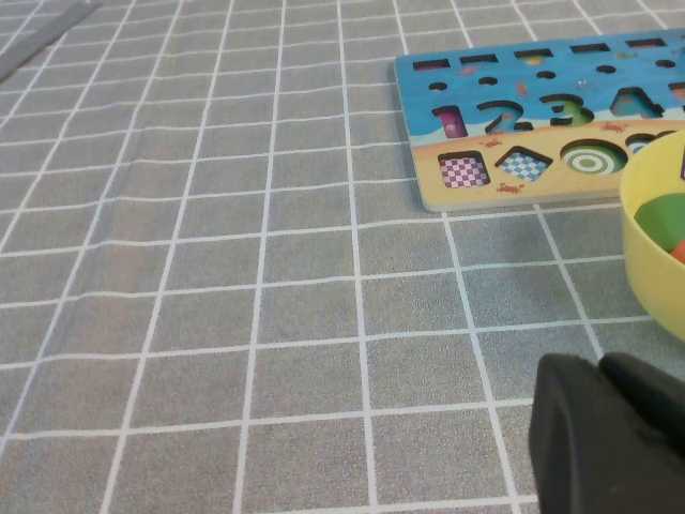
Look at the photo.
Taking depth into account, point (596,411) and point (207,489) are 0.174 m apart.
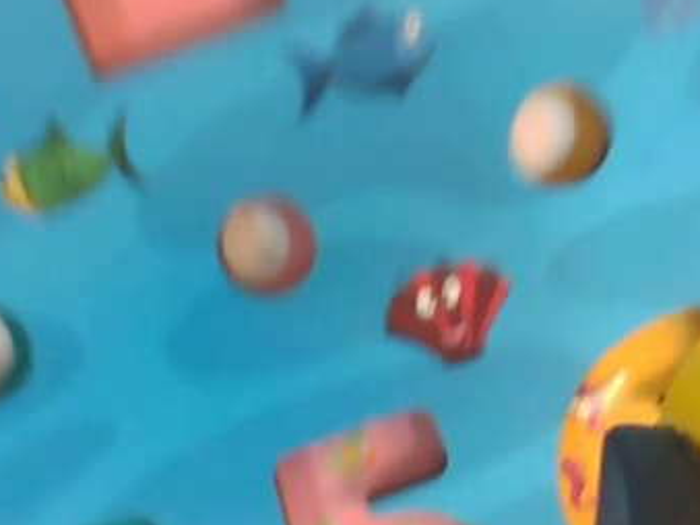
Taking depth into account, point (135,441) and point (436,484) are 0.040 m apart.
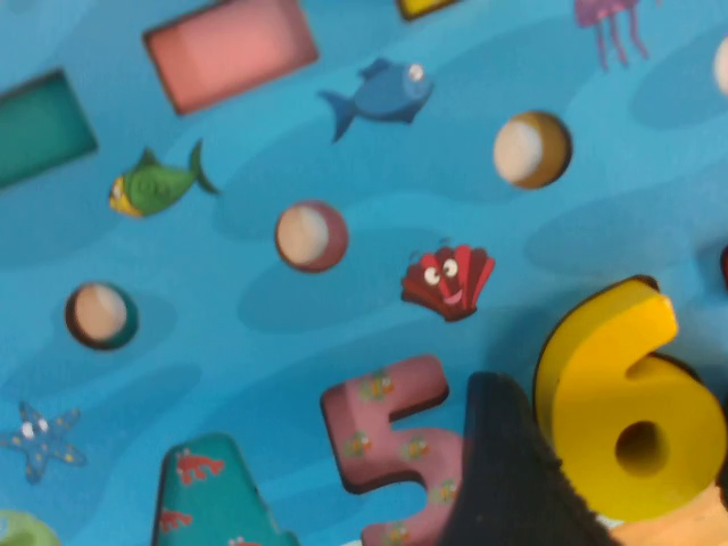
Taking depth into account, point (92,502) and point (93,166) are 0.061 m apart.
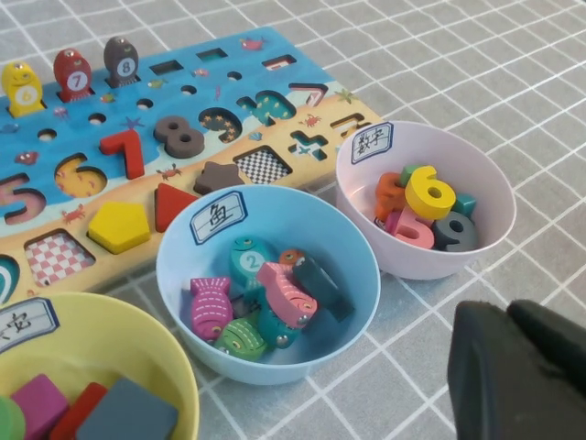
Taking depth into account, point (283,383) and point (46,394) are 0.114 m apart.
